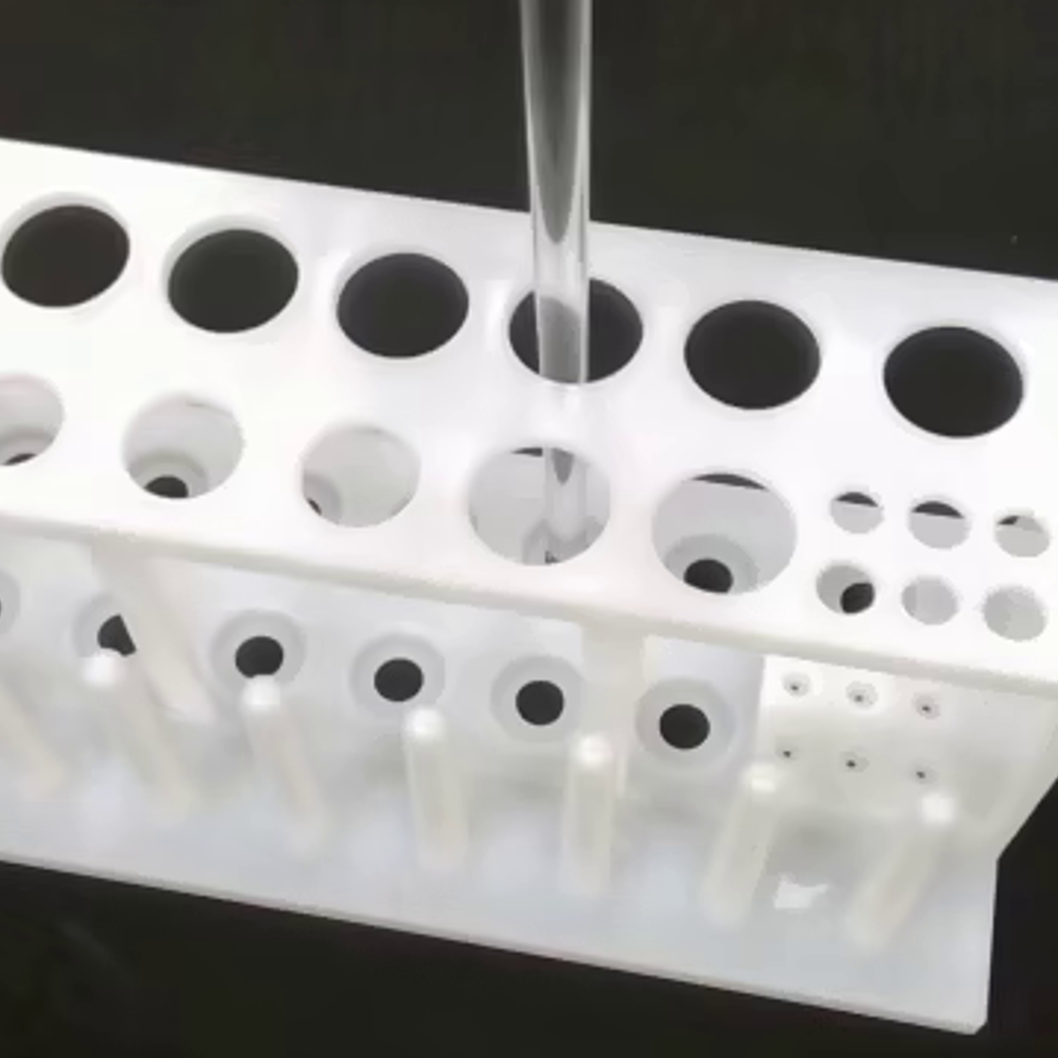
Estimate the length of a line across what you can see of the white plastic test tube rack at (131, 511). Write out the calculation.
True size ~ 13.1 cm
Edges: (343, 915), (439, 205)
Apparent size = sqrt((439 - 343)**2 + (915 - 205)**2) = 716 px
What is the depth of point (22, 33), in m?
0.429
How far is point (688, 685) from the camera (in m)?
0.351
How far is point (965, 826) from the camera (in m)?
0.324
